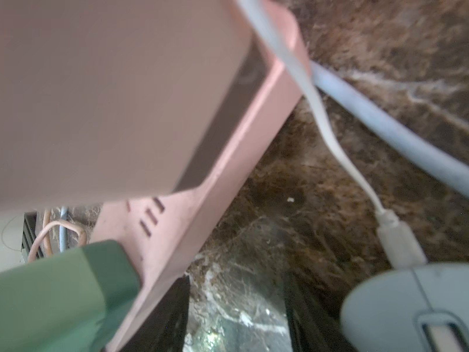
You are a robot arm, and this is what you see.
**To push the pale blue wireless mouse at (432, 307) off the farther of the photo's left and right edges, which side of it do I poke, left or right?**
Right

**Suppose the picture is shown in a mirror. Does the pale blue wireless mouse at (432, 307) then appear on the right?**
No

